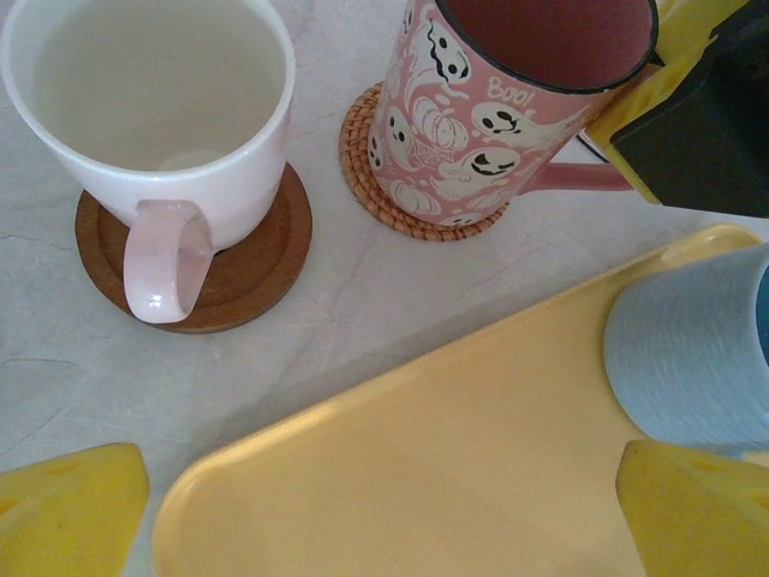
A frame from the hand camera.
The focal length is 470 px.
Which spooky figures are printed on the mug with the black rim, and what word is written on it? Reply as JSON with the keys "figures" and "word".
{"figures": "ghosts", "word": "Boo!"}

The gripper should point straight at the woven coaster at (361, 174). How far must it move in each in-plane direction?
Left by 0.9cm and up by 1.5cm

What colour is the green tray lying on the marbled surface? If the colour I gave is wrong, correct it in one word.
Yellow

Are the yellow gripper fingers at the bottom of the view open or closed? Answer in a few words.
They are open

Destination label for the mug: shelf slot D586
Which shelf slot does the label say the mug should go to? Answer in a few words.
Slot D586

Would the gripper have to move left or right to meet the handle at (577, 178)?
Right

